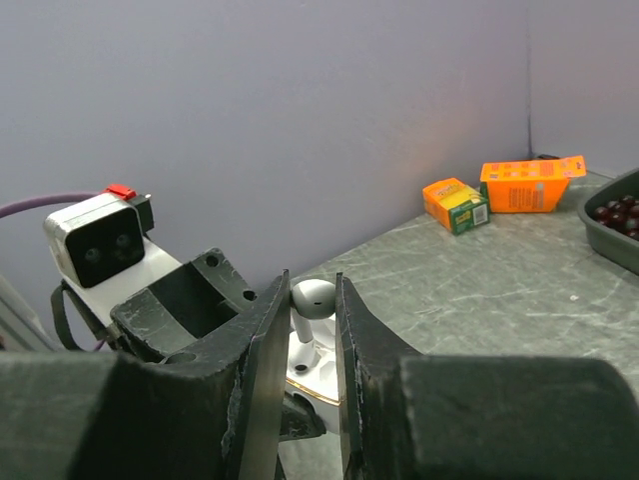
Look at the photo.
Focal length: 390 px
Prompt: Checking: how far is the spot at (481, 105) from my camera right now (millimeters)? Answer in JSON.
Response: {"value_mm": 789}

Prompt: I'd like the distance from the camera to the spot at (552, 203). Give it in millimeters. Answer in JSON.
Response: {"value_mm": 671}

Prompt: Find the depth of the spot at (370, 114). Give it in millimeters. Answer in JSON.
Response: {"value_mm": 702}

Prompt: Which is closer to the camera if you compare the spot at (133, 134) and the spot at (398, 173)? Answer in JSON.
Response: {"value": "spot at (133, 134)"}

